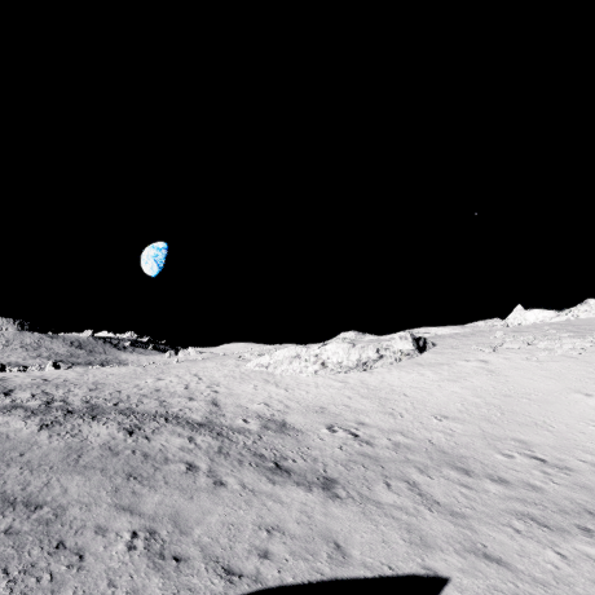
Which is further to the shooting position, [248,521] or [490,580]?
[248,521]

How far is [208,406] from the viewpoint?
78.7ft

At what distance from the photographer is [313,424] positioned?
20.8 metres

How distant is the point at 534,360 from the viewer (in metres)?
29.2

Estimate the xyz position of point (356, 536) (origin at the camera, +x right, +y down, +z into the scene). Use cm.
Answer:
(161, 660, 1085)

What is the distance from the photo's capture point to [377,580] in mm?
9072

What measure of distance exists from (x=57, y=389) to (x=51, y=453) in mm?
16792

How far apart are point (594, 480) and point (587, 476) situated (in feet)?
0.96

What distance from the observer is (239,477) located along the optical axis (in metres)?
13.8

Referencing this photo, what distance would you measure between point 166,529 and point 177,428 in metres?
9.04

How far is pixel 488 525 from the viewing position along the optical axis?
1193 centimetres

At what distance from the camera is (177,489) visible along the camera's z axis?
1240 cm

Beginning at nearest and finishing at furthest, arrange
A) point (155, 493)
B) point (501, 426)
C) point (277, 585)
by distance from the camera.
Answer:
1. point (277, 585)
2. point (155, 493)
3. point (501, 426)

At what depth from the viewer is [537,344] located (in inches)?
1249

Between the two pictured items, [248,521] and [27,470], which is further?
[27,470]

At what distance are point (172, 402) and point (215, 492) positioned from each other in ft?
43.0

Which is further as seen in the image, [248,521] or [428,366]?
[428,366]

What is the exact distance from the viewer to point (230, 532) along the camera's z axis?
10364 mm

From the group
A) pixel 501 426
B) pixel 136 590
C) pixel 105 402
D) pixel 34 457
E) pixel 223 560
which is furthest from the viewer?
pixel 105 402

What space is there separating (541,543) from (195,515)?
31.8 ft

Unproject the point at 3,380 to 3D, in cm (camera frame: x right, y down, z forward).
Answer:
(-2505, 723, 3376)

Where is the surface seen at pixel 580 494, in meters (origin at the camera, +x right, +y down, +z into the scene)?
(9.73, 6.88, 14.03)

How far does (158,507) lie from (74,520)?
2.16 m
